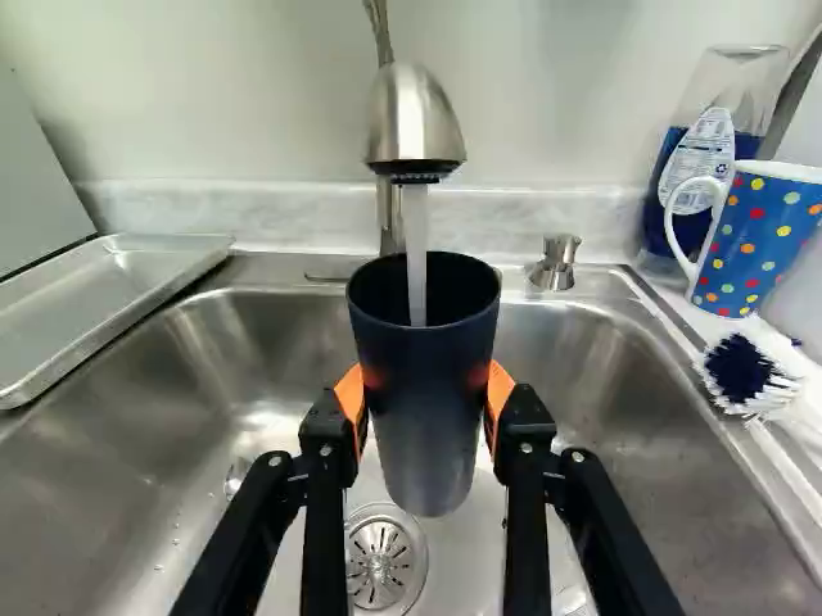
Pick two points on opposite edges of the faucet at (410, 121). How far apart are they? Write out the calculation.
True span ≈ 4.1 cm
Edges: (368, 128), (455, 114)
Span in pixels = √((455 - 368)² + (128 - 114)²) = 88 px
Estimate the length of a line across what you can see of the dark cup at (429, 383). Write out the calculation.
True span ≈ 5.9 cm
Edges: (363, 375), (484, 390)
Span in pixels = √((484 - 363)² + (390 - 375)²) = 122 px
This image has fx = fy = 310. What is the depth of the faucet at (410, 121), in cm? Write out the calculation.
Depth = focal length × true span / span in pixels = 310 × 4.1 / 88 = 14.4 cm
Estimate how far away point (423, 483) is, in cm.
17.7
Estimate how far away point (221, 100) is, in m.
0.397
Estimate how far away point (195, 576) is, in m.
0.083
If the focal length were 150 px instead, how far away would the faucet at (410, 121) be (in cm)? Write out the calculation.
Depth = focal length × true span / span in pixels = 150 × 4.1 / 88 = 7.0 cm
